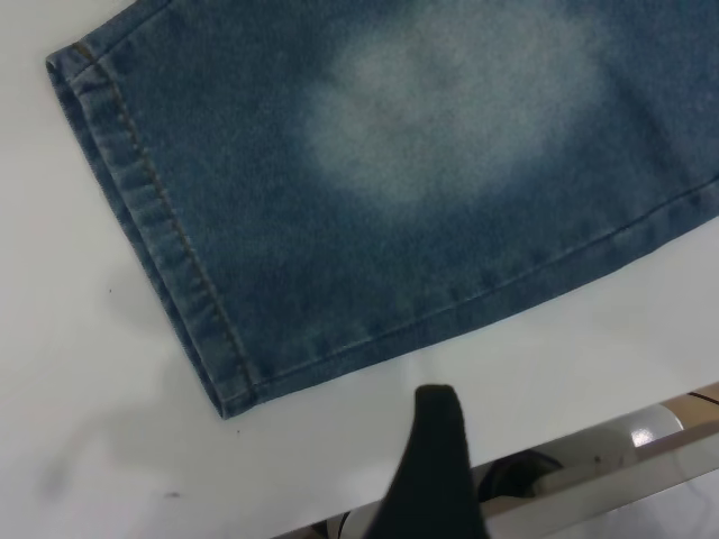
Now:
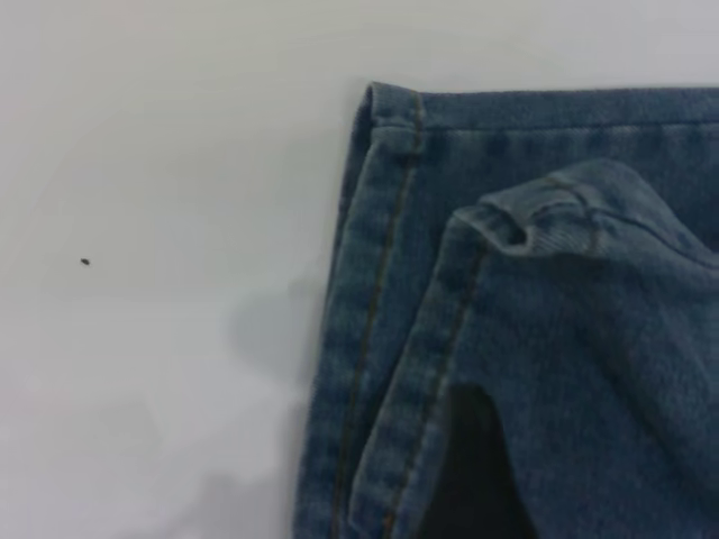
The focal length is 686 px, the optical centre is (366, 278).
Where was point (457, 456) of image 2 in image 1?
on the gripper
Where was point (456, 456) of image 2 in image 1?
on the gripper
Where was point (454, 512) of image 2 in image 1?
on the gripper
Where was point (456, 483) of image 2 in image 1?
on the gripper
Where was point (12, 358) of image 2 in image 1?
out of view
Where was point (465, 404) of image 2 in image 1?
on the gripper
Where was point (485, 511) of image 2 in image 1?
on the gripper
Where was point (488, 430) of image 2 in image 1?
on the gripper
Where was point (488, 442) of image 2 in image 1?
on the gripper
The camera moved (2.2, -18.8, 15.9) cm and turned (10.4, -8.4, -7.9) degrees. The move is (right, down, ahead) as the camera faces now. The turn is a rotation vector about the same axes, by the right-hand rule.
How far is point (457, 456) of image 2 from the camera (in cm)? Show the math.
Same point in image 1: it moves with the camera, so can't triangulate
Depth by eye ≈ 10.5 cm
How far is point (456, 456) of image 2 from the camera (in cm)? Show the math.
Same point in image 1: it moves with the camera, so can't triangulate
Depth by eye ≈ 10.5 cm
